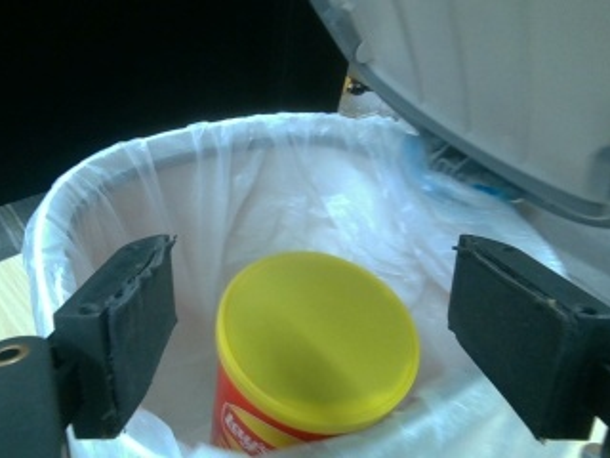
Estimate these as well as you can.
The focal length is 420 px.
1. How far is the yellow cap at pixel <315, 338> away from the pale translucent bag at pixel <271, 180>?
The yellow cap at pixel <315, 338> and the pale translucent bag at pixel <271, 180> sit about 159mm from each other.
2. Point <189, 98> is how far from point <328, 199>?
Measured in 3D, the distance from point <328, 199> to point <189, 98> is 1131mm.
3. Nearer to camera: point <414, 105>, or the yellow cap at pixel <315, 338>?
Of point <414, 105> and the yellow cap at pixel <315, 338>, the one in front from the camera's view is the yellow cap at pixel <315, 338>.
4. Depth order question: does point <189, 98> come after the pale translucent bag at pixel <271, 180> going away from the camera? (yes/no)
yes
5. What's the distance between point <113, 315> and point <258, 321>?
The direct distance between point <113, 315> and point <258, 321> works out to 92mm.
